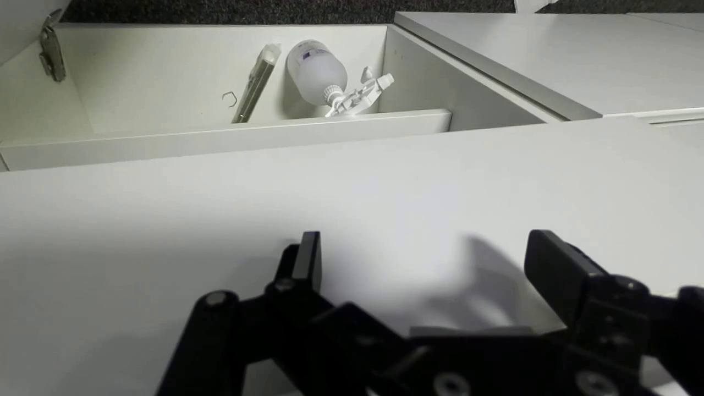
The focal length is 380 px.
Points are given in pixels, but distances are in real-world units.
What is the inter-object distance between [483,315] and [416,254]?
0.043 metres

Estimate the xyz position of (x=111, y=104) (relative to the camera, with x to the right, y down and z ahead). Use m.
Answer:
(-0.420, -0.167, 0.673)

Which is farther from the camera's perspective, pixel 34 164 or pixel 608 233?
pixel 34 164

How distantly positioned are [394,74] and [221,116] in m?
0.351

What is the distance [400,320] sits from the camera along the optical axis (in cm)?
15.8

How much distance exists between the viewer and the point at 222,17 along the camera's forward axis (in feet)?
2.586

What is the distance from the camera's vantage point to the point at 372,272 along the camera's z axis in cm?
17.9

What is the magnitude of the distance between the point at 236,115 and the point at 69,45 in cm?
28.0

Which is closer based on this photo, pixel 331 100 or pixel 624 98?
pixel 624 98

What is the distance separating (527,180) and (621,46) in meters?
0.544

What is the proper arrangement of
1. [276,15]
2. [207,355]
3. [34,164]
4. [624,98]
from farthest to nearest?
[276,15] > [34,164] > [624,98] > [207,355]

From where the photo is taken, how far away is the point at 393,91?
29.08 inches

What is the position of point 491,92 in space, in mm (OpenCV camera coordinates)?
(181, -131, 468)

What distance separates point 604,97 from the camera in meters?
0.397

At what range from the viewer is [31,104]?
0.510 meters

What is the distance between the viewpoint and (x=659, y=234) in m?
0.206

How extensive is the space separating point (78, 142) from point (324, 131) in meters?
0.291

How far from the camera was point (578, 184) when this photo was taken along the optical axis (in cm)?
24.4

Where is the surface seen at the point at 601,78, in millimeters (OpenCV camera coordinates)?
(308, -144, 454)

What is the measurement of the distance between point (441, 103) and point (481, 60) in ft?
0.291

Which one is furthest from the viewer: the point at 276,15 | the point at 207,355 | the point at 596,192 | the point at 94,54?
the point at 276,15

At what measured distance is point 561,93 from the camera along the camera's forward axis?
1.306 ft

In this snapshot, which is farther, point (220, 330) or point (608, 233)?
point (608, 233)
